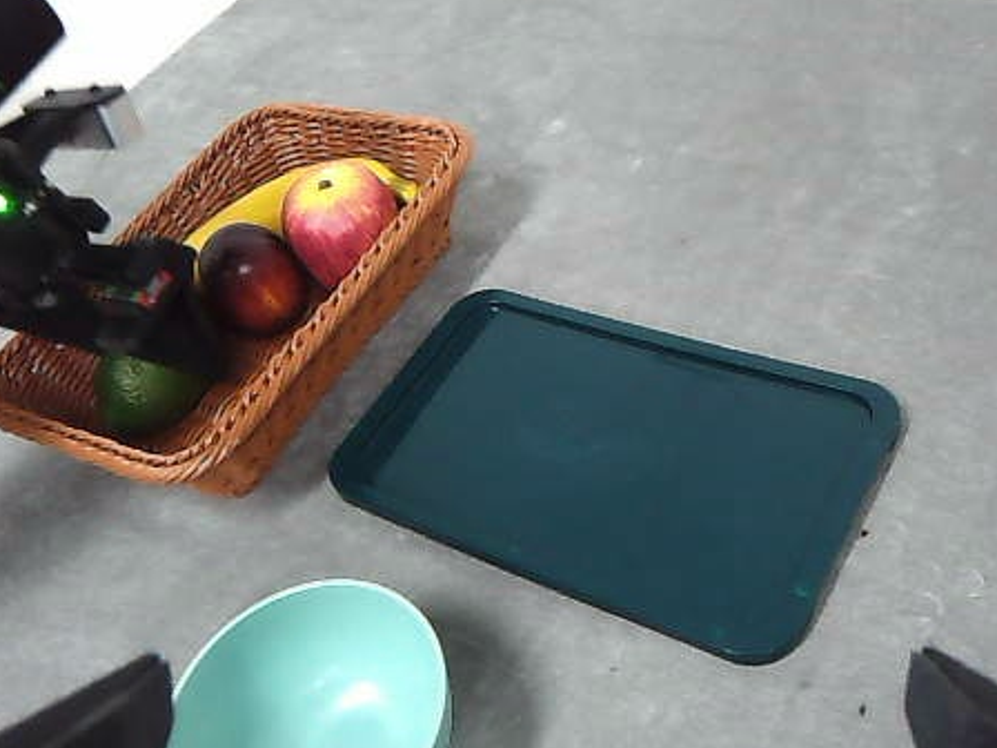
Q: Determine if the mint-green bowl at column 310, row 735 is positioned left of the end effector. True or false?
A: true
Q: find the forward offset of the mint-green bowl from the fingertips along the gripper's pointing direction
A: 263 mm
